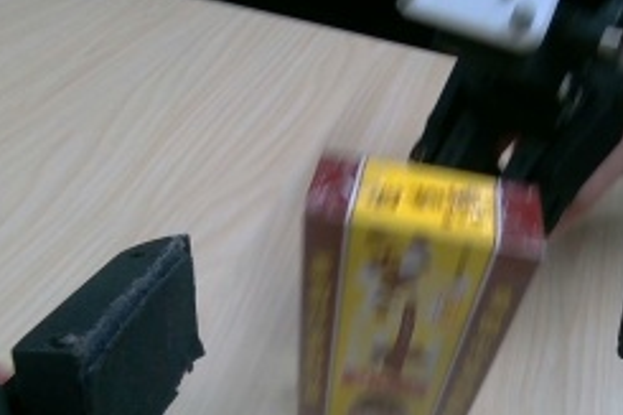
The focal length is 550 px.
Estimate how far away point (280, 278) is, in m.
0.272
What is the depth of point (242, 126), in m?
0.363
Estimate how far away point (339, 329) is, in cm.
16.9
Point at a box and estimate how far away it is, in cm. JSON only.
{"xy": [423, 250], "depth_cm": 14.2}
